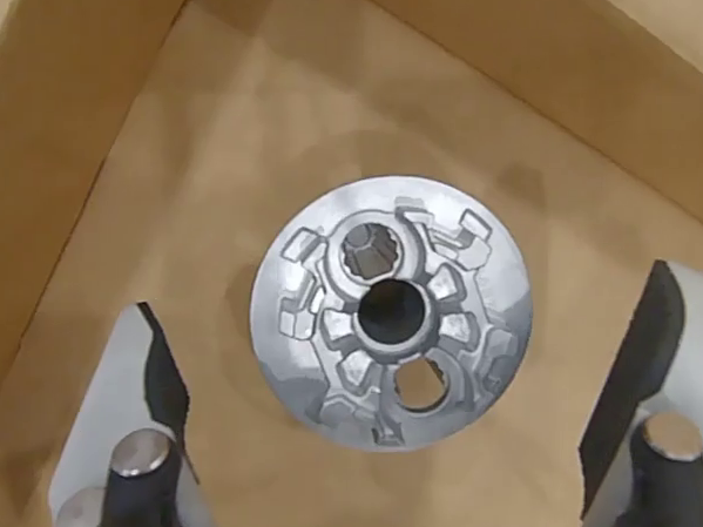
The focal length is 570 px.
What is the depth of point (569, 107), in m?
0.15
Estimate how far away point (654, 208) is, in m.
0.17
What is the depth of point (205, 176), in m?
0.15
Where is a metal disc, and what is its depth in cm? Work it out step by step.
Position in the image: (390, 313)
Edge pixels: (250, 313), (531, 313)
Apparent span = 531 − 250 = 281 px
Real span ≈ 5.5 cm
Distance from the camera = focal length × real span / apparent span = 570 × 5.5 / 281 = 11.2 cm
